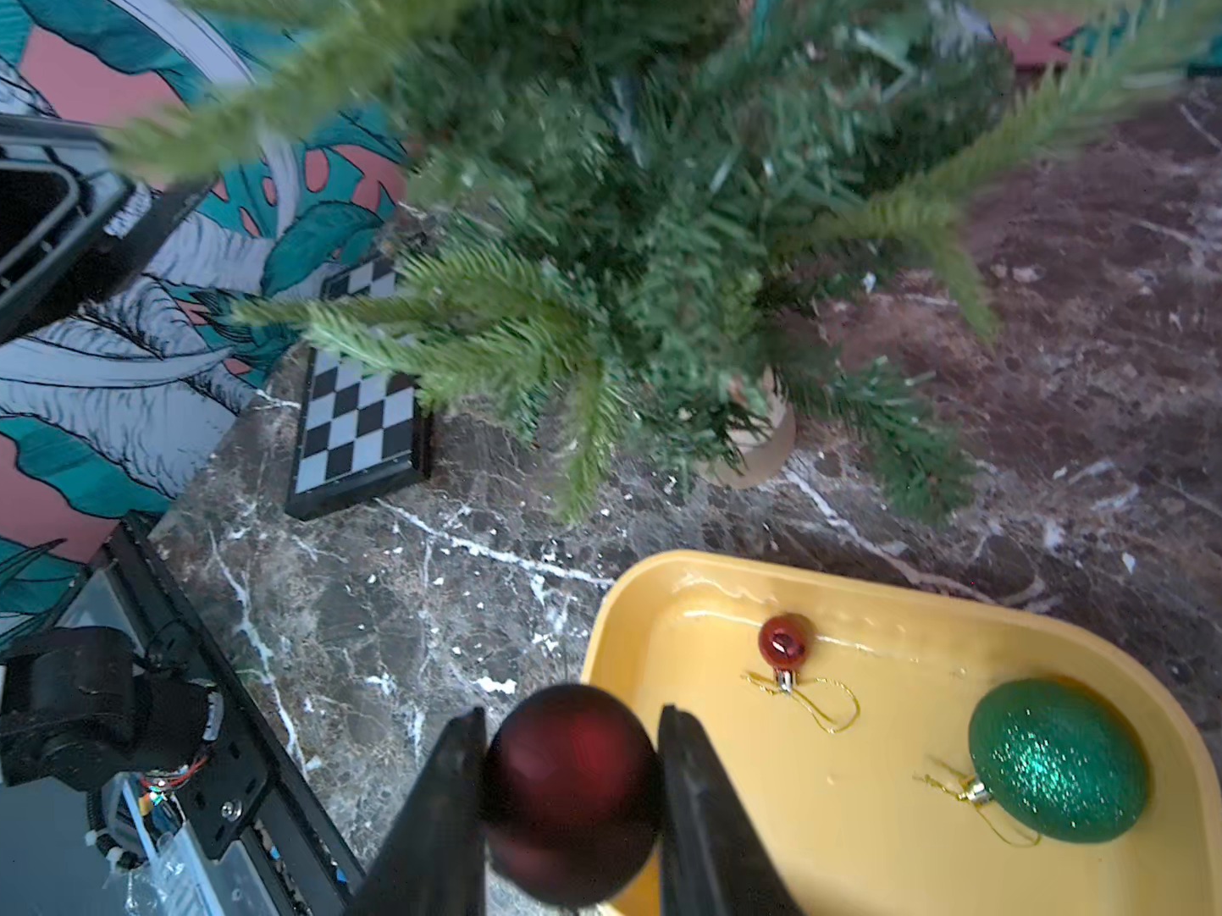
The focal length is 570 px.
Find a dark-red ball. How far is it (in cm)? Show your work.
Position in the image: (571, 789)
Opposite edges: (484, 795), (660, 795)
Size in the image = 660 − 484 = 176 px
Physical size ≈ 2.4 cm
Depth = focal length × physical size / size in the image = 570 × 2.4 / 176 = 7.8 cm
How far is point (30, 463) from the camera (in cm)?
58.0
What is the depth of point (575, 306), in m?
0.193
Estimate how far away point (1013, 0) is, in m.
0.135
